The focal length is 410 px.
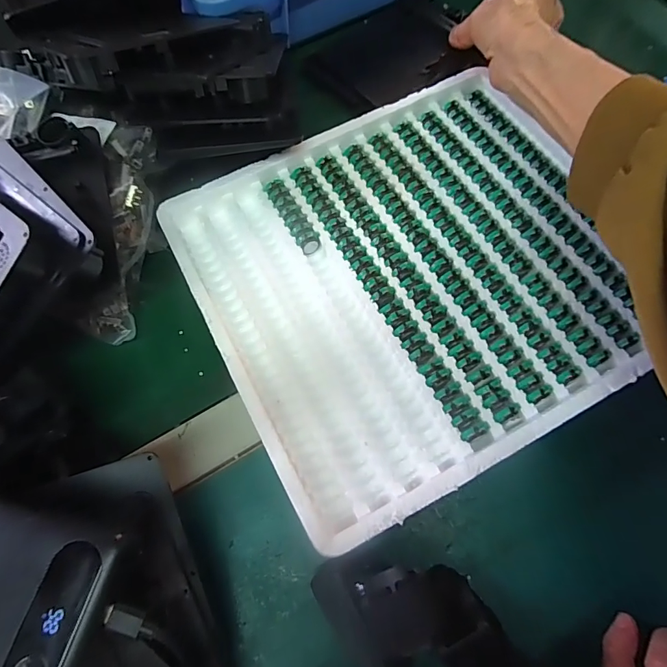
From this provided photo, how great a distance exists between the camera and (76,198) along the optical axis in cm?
27.9

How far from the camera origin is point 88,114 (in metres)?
0.328

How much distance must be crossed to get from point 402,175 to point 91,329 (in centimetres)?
27.4

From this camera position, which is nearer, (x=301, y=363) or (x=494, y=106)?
(x=301, y=363)

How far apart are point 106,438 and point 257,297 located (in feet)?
0.467

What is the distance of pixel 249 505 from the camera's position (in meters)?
0.274

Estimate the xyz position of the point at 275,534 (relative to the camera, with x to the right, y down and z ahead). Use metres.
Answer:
(-0.039, 0.133, 0.269)

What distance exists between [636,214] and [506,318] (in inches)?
3.88

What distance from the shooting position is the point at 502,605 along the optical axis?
0.836 feet

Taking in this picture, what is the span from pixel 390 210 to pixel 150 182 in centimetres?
21.0

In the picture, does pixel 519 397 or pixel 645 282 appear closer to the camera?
pixel 645 282

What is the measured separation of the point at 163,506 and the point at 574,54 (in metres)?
0.363

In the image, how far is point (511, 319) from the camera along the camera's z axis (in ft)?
0.944

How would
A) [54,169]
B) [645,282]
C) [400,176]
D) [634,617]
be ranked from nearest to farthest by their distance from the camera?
[645,282] → [634,617] → [54,169] → [400,176]

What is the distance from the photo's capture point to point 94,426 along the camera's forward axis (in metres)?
0.273

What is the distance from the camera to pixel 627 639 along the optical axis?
242mm

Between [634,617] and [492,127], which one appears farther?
[492,127]

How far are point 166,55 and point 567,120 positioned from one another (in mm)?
278

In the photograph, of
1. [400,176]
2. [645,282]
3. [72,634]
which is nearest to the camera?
[72,634]

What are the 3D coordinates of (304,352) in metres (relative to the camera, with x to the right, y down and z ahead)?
(-0.022, 0.014, 0.295)

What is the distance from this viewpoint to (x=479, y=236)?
314mm

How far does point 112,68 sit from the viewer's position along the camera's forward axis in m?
0.271

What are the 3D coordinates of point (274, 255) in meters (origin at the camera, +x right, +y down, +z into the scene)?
(-0.048, -0.062, 0.324)
